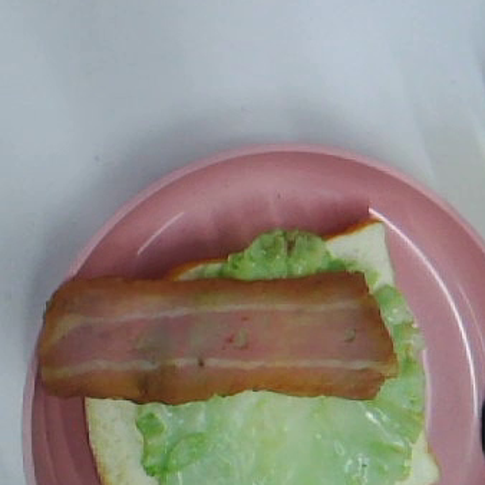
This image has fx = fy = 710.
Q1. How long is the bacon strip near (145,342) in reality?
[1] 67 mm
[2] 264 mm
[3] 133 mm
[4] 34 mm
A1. 3

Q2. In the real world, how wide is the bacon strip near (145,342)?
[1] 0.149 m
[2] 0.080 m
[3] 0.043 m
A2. 3

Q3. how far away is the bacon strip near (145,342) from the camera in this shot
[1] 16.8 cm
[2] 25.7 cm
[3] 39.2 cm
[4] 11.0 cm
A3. 2

